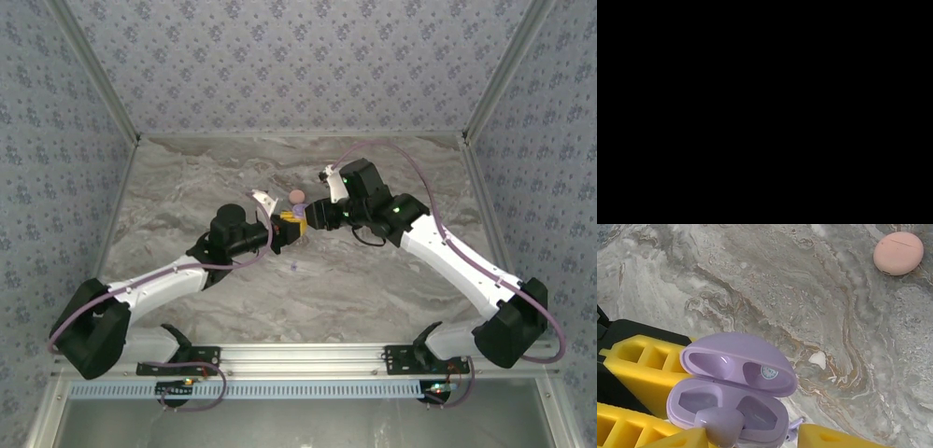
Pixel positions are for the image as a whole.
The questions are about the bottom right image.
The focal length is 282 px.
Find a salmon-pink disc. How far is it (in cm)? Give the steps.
Position in the image: (898, 253)
Opposite edges: (898, 232), (898, 275)
Size in the image = 275 - 232 = 43 px
True size ≈ 4.8 cm
Distance = focal length × true size / size in the image = 282 × 4.8 / 43 = 31.5 cm
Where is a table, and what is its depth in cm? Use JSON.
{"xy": [821, 246], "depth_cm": 36.6}
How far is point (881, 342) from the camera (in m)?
0.30
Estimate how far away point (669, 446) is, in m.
0.08
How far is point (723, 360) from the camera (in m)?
0.11
